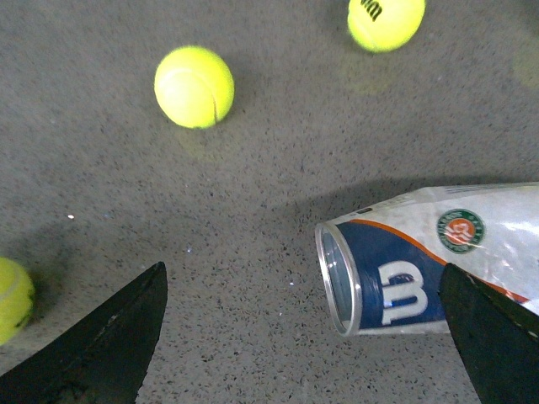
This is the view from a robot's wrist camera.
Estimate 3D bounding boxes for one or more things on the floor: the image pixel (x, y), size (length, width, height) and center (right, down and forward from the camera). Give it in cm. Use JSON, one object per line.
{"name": "yellow tennis ball", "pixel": [194, 86], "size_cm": [6.4, 5.5, 5.8], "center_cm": [-6.3, -9.3, 29.9]}

